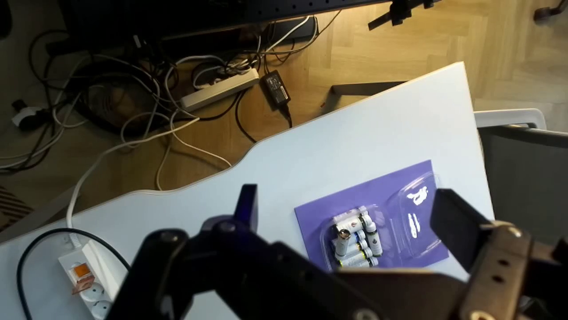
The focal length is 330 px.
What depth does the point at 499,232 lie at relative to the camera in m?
0.116

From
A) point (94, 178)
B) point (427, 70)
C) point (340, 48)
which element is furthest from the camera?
point (427, 70)

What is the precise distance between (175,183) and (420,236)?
37.97 inches

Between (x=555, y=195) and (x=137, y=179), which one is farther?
(x=137, y=179)

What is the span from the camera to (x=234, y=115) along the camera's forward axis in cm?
134.2

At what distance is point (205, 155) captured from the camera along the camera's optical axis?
4.407 feet

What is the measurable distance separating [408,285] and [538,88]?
2004 millimetres

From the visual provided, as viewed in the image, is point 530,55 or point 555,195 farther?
point 530,55

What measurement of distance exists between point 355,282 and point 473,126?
768mm

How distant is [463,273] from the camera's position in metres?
0.810

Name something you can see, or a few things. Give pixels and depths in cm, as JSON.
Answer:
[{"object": "lid-side bottle", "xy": [374, 242], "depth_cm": 71.7}, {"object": "purple mat", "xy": [373, 193], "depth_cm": 71.3}, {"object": "dark-ended bottle", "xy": [342, 247], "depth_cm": 65.9}, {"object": "white tabletop", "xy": [408, 119], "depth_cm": 69.9}]

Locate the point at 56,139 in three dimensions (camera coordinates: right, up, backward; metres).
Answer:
(-0.852, 0.084, -1.212)

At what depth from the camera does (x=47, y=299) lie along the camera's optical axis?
616 mm

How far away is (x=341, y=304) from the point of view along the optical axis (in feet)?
0.240

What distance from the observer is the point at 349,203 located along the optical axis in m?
0.707

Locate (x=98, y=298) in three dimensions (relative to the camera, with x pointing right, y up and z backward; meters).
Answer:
(-0.352, -0.256, -0.613)

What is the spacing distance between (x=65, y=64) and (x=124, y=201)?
2.764 feet

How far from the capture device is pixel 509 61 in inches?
61.61
